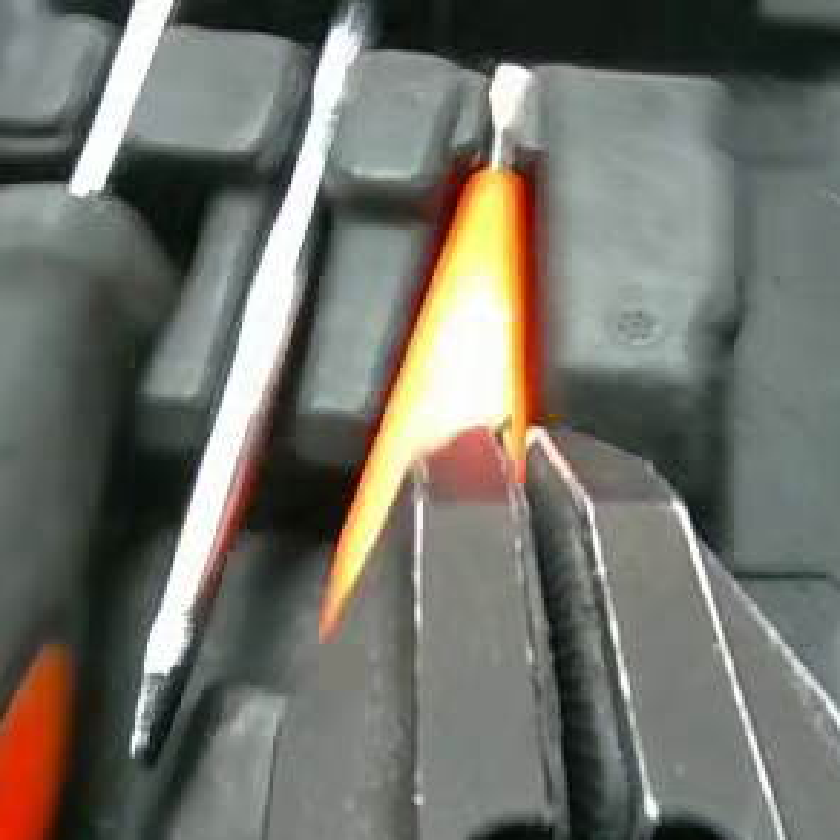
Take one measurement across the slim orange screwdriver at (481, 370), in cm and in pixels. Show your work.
Physical span ≈ 1.3 cm
Edges: (409, 347), (532, 387)
Span in the image = √((532 - 409)² + (387 - 347)²) = 129 px
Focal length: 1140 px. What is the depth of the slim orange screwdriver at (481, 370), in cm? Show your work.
Depth = focal length · physical span / span in the image = 1140 · 1.3 / 129 = 11.5 cm
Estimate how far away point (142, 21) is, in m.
0.14
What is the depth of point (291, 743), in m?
0.06
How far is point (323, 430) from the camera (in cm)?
10.9
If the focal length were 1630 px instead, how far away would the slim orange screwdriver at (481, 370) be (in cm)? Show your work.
Depth = focal length · physical span / span in the image = 1630 · 1.3 / 129 = 16.4 cm
